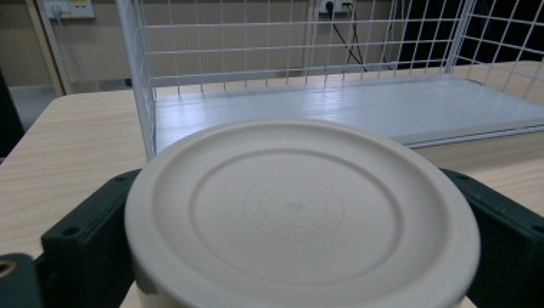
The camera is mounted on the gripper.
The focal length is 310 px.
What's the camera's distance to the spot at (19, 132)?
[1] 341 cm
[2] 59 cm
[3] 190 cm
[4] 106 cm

[4] 106 cm

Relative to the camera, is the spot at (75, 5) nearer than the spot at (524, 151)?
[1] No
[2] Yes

[1] No

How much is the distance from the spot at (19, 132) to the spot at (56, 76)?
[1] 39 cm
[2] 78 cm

[1] 39 cm

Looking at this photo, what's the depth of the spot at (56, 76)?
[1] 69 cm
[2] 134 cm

[2] 134 cm

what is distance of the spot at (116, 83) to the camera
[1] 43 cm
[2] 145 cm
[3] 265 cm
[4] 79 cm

[2] 145 cm

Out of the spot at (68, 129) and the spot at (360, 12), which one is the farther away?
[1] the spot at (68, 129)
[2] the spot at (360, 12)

[2] the spot at (360, 12)

